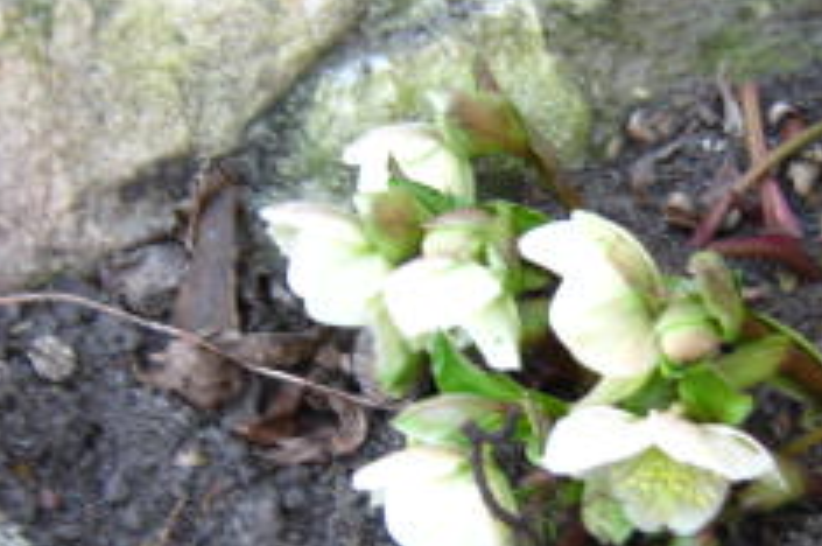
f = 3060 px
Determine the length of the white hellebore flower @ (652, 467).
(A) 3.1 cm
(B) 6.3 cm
B
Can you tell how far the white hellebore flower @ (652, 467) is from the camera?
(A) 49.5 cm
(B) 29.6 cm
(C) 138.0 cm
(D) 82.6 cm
D
